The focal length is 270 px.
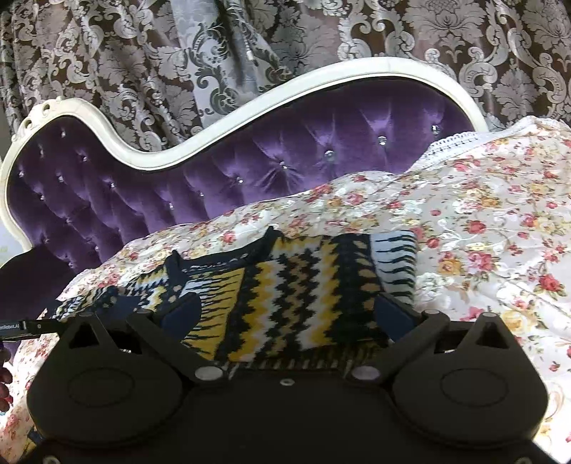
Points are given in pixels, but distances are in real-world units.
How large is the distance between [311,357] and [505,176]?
1.086ft

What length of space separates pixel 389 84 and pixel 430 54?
0.114 meters

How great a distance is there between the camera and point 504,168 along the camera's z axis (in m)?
0.276

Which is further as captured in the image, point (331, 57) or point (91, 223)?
point (91, 223)

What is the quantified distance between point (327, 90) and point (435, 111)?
0.625ft

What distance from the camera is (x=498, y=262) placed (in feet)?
0.562

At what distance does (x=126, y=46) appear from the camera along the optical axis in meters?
0.442

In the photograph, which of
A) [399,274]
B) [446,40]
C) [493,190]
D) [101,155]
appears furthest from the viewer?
[101,155]

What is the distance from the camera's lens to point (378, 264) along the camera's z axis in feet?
0.686

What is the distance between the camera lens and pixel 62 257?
0.551 metres

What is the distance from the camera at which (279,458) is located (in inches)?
1.32

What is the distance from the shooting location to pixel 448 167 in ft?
1.108

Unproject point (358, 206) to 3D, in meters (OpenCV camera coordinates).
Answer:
(0.092, -0.037, 0.345)

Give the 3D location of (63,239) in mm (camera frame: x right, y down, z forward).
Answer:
(-635, 17, 549)

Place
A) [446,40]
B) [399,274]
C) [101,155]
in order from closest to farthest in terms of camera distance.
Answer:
[399,274] → [446,40] → [101,155]

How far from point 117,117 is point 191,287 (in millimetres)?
516

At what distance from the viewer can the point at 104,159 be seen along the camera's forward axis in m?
0.544

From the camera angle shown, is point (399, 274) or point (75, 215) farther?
point (75, 215)

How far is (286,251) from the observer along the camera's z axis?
29.1 cm

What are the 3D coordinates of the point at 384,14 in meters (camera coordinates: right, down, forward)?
(0.172, -0.392, 0.332)

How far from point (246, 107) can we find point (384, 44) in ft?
0.947

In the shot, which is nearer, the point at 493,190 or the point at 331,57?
the point at 493,190

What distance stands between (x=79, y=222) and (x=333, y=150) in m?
0.671
